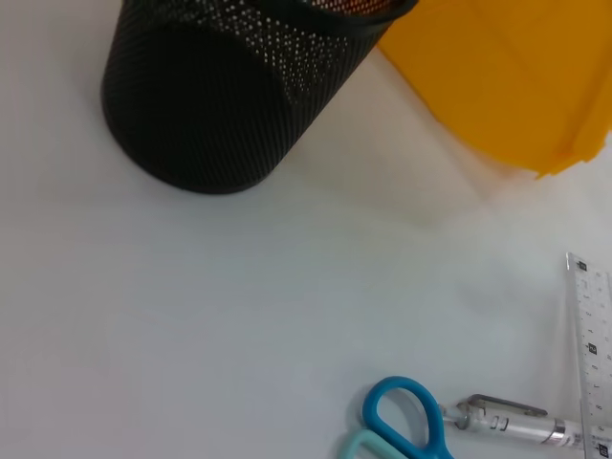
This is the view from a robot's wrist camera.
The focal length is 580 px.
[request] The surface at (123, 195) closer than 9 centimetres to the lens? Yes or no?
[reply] no
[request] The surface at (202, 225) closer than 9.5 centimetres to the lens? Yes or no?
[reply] no
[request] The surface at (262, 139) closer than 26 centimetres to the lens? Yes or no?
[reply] yes
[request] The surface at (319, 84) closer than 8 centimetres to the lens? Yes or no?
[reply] no
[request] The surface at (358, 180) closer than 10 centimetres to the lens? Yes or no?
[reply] no
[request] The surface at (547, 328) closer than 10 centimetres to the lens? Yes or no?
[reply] no
